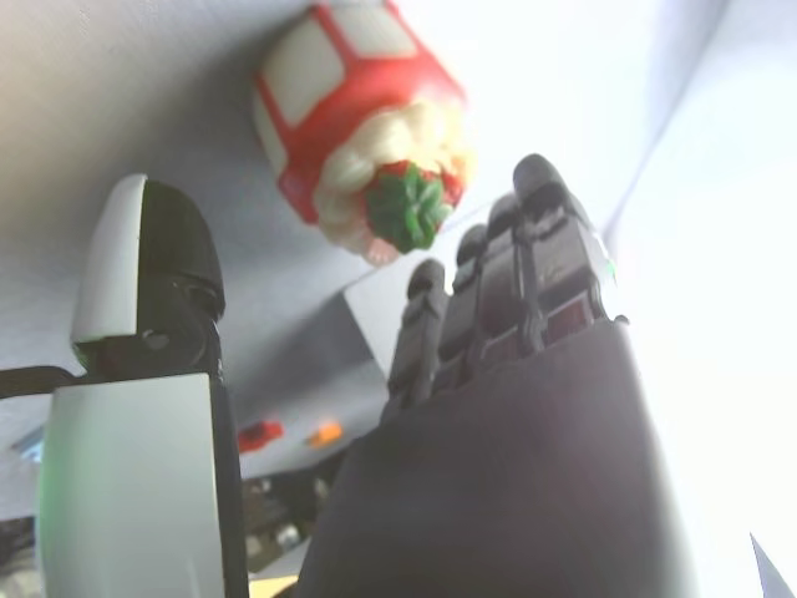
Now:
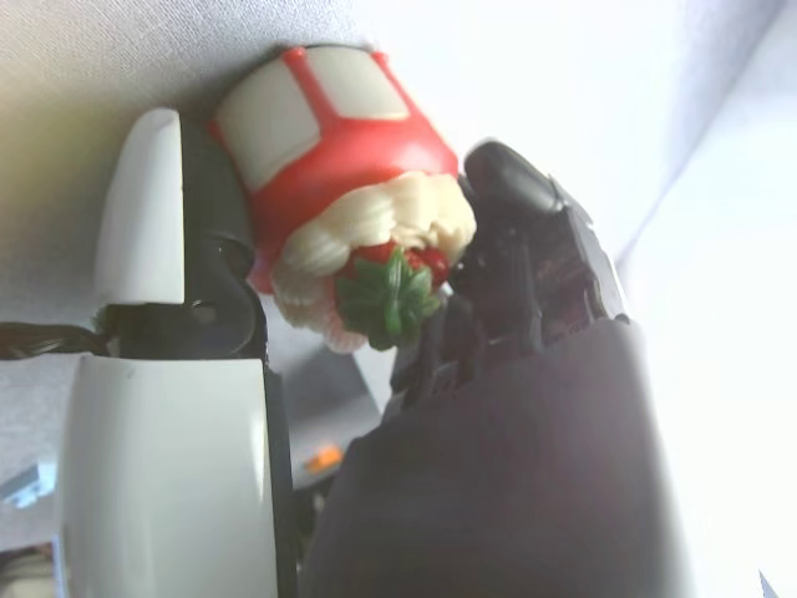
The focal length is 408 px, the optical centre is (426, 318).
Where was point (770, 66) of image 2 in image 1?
[741, 22]
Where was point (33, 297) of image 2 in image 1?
[58, 230]
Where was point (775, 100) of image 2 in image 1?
[746, 55]
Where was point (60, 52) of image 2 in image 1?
out of view
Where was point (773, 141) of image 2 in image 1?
[747, 95]
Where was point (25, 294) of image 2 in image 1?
[52, 227]
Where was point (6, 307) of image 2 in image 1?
[35, 240]
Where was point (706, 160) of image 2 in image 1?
[686, 119]
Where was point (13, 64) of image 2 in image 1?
out of view
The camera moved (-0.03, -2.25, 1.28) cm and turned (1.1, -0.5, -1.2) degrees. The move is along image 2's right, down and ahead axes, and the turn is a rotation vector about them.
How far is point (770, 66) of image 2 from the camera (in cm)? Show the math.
Match in image 1: (741, 22)
Lens distortion: too large to triangulate
Estimated depth: about 19.5 cm
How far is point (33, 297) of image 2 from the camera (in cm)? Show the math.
Match in image 1: (58, 230)
Lens distortion: small
With the camera's turn undone = (58, 230) rotated by (-1.1, 0.5, 1.2) degrees = (68, 231)
Parallax in y = 231 - 297 = -66 px
Pixels from centre = 231 - 318 = -87 px
Depth = (focal length * move down - pixels from centre * move ahead) / parallax = (408 * (-2.25) - (-87) * 1.28) / (-66) = (-918 - (-111.36)) / (-66) = -806.64 / (-66) = 12.2 cm
